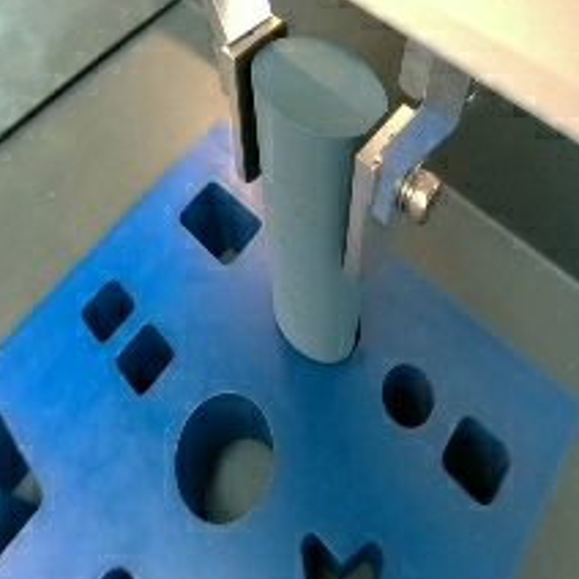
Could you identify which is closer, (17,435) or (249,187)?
(17,435)

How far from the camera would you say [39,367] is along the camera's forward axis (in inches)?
8.25

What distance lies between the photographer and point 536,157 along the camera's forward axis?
24.5 centimetres

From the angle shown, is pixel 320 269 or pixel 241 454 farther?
pixel 241 454

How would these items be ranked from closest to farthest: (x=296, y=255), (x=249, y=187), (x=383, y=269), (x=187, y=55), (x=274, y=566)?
(x=296, y=255)
(x=274, y=566)
(x=383, y=269)
(x=249, y=187)
(x=187, y=55)

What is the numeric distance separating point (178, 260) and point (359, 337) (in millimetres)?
100

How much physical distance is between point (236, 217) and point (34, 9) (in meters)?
0.275

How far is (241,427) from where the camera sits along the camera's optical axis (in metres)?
0.223

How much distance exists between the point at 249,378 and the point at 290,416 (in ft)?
0.078

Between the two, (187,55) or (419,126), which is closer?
(419,126)

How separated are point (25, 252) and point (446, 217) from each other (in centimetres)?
30.1

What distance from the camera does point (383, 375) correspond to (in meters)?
0.192

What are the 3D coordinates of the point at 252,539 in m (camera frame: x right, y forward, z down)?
(-0.015, 0.168, 0.075)

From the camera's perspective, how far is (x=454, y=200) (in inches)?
11.48

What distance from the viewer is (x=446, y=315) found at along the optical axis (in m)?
0.202

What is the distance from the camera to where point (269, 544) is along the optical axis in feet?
0.549

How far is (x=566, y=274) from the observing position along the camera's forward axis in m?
0.260

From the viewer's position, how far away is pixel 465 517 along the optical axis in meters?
0.165

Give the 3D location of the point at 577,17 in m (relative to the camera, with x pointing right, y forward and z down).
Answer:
(0.042, 0.063, -0.030)

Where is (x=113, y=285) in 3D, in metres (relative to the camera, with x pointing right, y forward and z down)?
(-0.095, 0.230, -0.002)

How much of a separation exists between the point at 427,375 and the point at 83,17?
15.28 inches

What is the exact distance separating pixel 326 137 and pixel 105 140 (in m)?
0.302

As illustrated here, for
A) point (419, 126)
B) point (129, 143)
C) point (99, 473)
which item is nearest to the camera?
point (419, 126)
